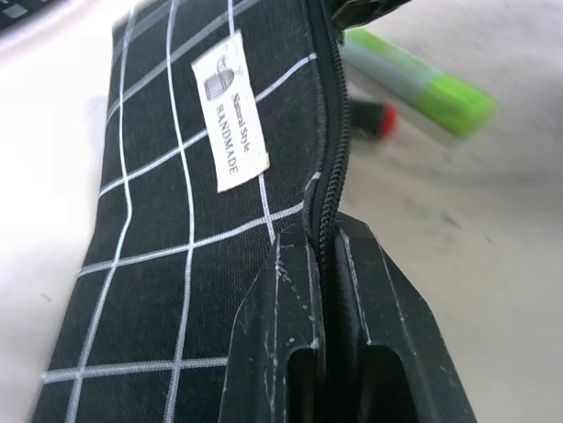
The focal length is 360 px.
What depth would a depth sensor at the camera report for the surface at [183, 36]?
16.1 cm.
How long would a straight line from the surface at [250, 21] to the surface at [183, 36] be?
4.3 cm.
Could you work out the distance between the surface at [70, 363] and the surface at [152, 361]?
3.8 cm.
